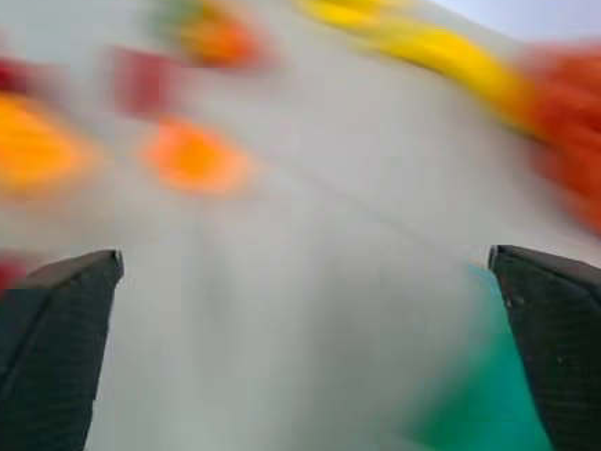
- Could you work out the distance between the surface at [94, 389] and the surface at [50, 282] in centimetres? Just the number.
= 2.2
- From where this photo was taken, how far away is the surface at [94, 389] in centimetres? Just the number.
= 8.8
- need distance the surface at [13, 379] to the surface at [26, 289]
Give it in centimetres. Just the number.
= 1.6
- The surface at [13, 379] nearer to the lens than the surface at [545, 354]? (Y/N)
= Y
